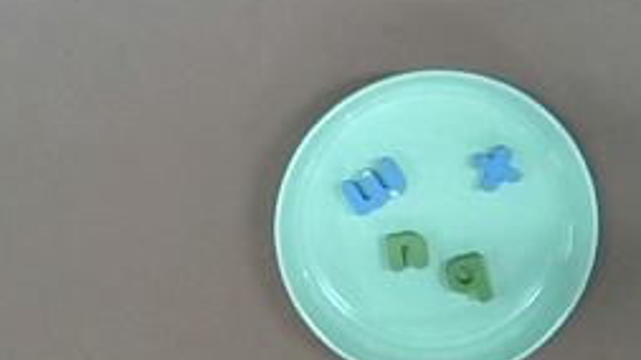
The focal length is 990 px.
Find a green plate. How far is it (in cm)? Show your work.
Position in the image: (439, 214)
Opposite edges: (274, 228), (596, 228)
Size in pixels = 596 - 274 = 322 px
Real size: about 20.0 cm
Distance from the camera = focal length * real size / size in pixels = 990 * 20.0 / 322 = 61.5 cm
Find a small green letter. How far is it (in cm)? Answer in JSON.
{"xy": [467, 270], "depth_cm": 62.9}
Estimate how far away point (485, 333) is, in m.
0.638
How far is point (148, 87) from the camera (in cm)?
62.2
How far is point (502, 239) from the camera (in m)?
0.630
